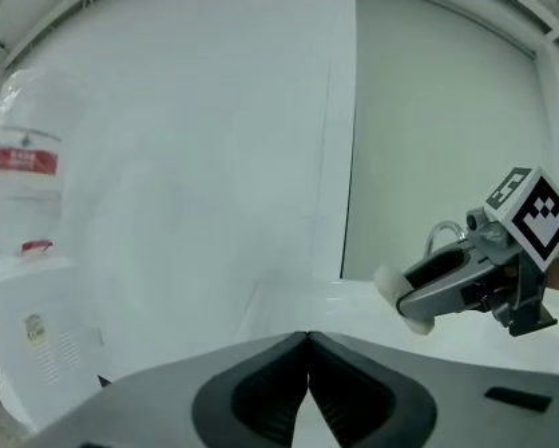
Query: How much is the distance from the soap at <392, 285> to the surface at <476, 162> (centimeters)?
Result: About 98.8 centimeters.
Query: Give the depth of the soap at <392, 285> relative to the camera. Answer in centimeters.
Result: About 18.3 centimeters.
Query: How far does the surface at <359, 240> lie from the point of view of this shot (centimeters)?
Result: About 72.3 centimeters.
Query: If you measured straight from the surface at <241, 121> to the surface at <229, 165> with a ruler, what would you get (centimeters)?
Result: About 15.8 centimeters.
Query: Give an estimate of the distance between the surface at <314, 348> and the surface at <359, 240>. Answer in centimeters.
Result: About 69.3 centimeters.
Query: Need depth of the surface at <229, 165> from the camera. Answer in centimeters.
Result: About 65.1 centimeters.
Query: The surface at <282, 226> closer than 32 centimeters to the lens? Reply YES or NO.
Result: NO.
